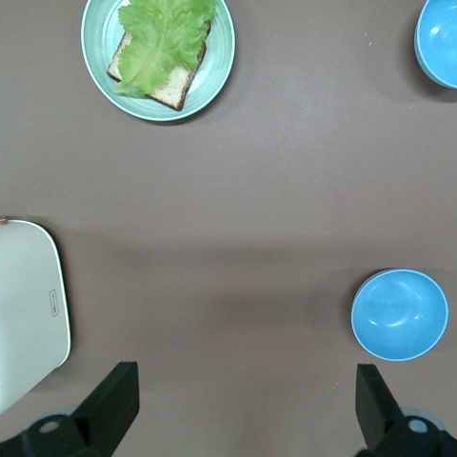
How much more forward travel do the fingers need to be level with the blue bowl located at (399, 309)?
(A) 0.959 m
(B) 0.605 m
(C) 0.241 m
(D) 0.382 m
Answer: D
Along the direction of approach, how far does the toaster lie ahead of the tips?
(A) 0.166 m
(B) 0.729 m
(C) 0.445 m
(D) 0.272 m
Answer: D
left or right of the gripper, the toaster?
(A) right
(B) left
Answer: B
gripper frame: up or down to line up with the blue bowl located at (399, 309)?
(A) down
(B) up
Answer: A
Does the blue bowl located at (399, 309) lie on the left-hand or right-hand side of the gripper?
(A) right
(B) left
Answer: A
